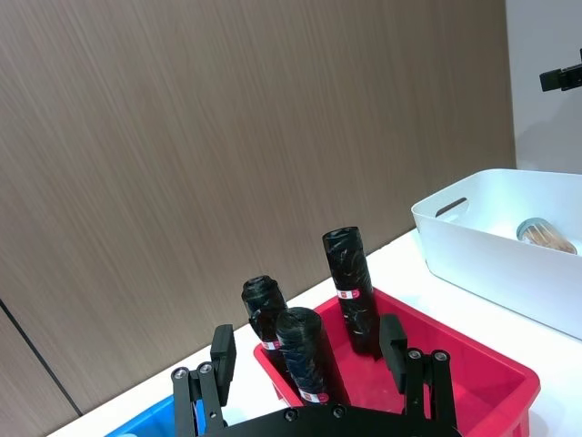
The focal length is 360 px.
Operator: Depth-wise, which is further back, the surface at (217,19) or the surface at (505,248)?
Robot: surface at (217,19)
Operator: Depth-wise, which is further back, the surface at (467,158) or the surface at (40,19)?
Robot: surface at (467,158)
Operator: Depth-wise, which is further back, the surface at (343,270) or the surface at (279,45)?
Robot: surface at (279,45)
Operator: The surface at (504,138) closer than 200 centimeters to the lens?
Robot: Yes
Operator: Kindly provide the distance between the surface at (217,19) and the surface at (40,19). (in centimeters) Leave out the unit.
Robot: 21.3
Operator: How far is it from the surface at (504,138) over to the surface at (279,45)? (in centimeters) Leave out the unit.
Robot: 59.8
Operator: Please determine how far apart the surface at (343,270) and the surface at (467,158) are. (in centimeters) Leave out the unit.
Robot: 52.9
